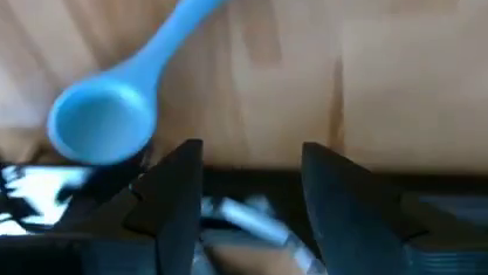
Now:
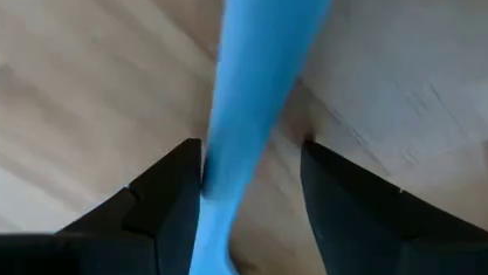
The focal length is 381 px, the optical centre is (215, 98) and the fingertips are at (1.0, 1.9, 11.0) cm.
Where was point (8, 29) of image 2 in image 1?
out of view
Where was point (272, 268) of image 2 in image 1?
[179, 116]
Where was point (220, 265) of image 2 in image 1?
[146, 86]
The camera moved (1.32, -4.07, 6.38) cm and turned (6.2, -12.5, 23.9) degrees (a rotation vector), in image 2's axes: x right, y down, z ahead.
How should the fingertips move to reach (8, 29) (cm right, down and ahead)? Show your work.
Same point in image 1: out of view, so can't triangulate
Depth ~ 9.1 cm
Right of the camera = (x - centre x) * depth / focal length = (8 - 215) * 9.1 / 381 = -4.9 cm
Down from the camera = (y - centre y) * depth / focal length = (29 - 98) * 9.1 / 381 = -1.6 cm
From the fingertips = (right, down, depth) - fingertips = (-4.9, -1.6, 9.1) - (1.0, 1.9, 11.0) = (-5.9, -3.5, -1.9) cm
Would the fingertips close on that exact spot? no
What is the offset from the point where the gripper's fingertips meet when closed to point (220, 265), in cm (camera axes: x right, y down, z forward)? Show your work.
Same point in image 1: (146, 86)
Lens distortion: small
Corrected for the turn = (146, 86) rotated by (-6.2, 12.5, -23.9) degrees = (237, 138)
Parallax in y = 138 - 265 = -127 px
Pixels from centre = 138 - 98 = 40 px
Depth = (focal length * move down - pixels from centre * move ahead) / parallax = (381 * (-4.07) - 40 * 6.38) / (-127) = (-1550.67 - 255.2) / (-127) = -1805.87 / (-127) = 14.2 cm
Right of the camera = (x - centre x) * depth / focal length = (220 - 215) * 14.2 / 381 = 0.2 cm
Down from the camera = (y - centre y) * depth / focal length = (265 - 98) * 14.2 / 381 = 6.2 cm
From the fingertips = (right, down, depth) - fingertips = (0.2, 6.2, 14.2) - (1.0, 1.9, 11.0) = (-0.8, 4.3, 3.2) cm
Would the fingertips close on that exact spot? no
